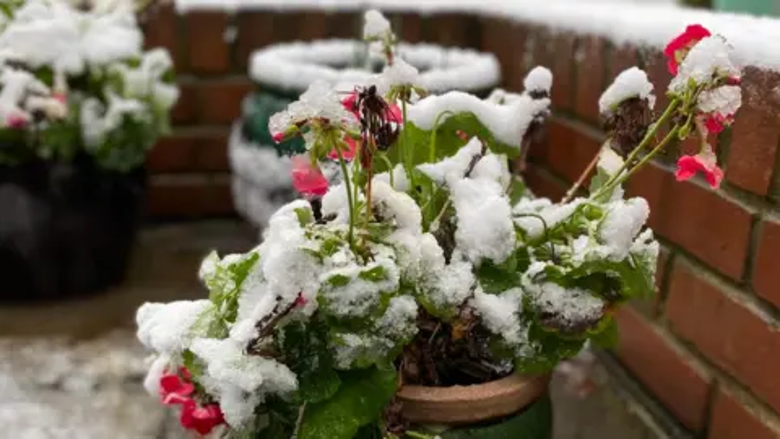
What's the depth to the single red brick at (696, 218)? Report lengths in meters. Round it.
1.49 meters.
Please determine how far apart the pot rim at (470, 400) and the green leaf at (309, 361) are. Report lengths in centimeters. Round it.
16 centimeters.
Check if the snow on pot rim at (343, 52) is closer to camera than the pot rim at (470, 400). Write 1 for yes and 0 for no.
0
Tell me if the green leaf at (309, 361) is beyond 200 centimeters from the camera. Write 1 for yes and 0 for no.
0
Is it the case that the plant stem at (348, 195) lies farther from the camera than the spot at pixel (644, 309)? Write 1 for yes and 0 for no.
0
